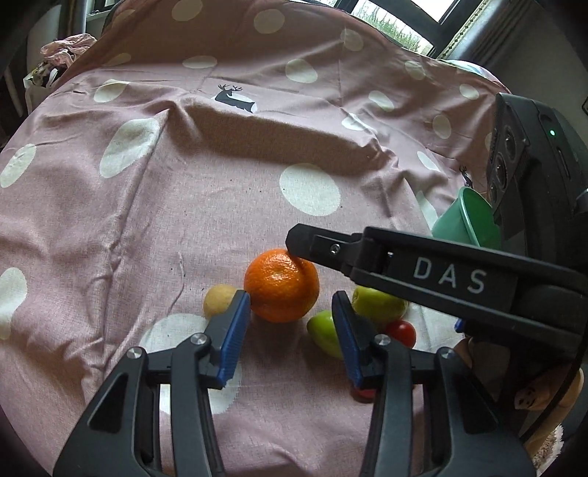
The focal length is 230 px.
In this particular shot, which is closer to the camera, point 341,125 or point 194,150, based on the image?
point 194,150

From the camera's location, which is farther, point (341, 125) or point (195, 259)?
point (341, 125)

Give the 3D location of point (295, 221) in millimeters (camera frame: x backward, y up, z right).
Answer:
(-195, 16, 0)

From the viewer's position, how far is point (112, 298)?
3.64 inches

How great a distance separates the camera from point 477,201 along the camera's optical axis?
24.2 cm

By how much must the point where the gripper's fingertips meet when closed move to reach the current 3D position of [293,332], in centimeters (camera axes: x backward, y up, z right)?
(-1.4, -2.8, -0.1)

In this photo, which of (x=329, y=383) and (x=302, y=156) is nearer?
(x=329, y=383)

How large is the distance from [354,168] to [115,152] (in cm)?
25.8

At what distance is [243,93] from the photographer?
27.8 cm

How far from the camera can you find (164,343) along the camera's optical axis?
11.1 cm

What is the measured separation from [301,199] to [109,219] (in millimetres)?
163

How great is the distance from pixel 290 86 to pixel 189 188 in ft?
0.938

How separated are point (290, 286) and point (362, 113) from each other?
372 millimetres

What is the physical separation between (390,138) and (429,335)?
13.78 inches

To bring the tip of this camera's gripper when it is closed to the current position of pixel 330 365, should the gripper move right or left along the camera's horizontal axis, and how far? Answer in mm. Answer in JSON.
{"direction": "right", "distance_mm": 26}

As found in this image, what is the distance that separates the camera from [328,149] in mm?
241

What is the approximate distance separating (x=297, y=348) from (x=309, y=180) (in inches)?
6.43

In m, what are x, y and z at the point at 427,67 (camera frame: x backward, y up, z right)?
(-0.410, 0.487, 0.373)

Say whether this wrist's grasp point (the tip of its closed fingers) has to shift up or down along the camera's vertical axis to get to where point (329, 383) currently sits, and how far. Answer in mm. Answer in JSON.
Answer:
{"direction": "down", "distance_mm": 64}

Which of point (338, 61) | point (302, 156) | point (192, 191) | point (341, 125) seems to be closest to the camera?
point (192, 191)

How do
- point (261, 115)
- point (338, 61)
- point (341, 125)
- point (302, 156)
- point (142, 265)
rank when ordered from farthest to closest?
point (338, 61)
point (341, 125)
point (302, 156)
point (261, 115)
point (142, 265)

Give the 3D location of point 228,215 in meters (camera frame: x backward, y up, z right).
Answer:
(-0.174, 0.019, -0.053)

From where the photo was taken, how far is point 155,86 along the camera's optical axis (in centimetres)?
19.9

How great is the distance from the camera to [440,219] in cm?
23.1

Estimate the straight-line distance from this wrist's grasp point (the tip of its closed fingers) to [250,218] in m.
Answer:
0.080

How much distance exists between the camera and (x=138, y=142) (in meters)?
0.143

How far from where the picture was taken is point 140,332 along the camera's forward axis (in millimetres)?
105
